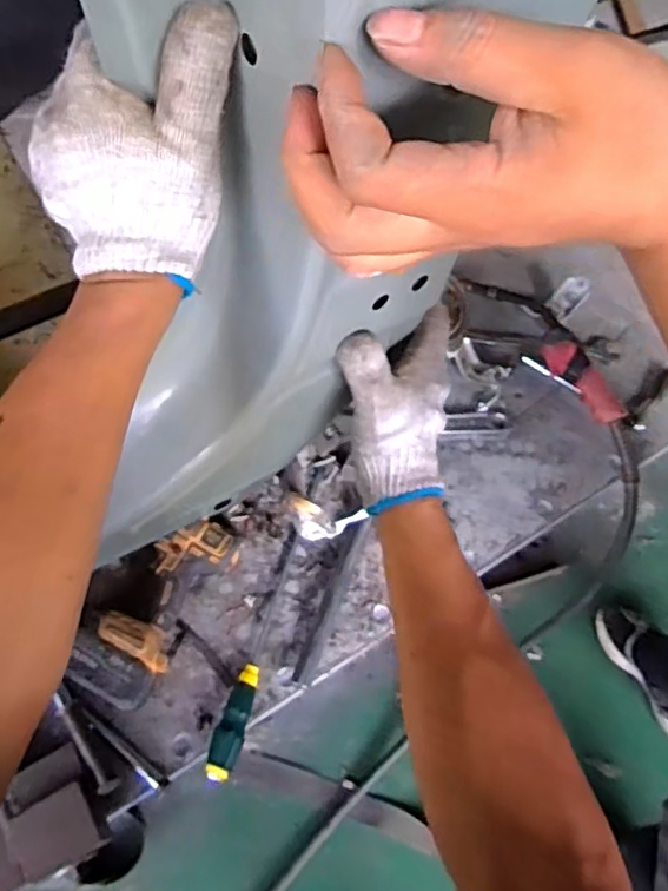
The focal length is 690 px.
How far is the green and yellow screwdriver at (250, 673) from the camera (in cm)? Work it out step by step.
Edges: (297, 530), (213, 782)
Physical size across the view ≈ 33.2 cm
Size in the image = √((297 - 213)² + (782 - 530)²) = 266 px
Depth = focal length × physical size / size in the image = 690 × 33.2 / 266 = 86.1 cm
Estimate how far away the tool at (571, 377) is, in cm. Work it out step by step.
Edges: (541, 346), (627, 414)
Physical size across the view ≈ 17.2 cm
Size in the image = √((627 - 541)² + (414 - 346)²) = 110 px
Depth = focal length × physical size / size in the image = 690 × 17.2 / 110 = 107.9 cm
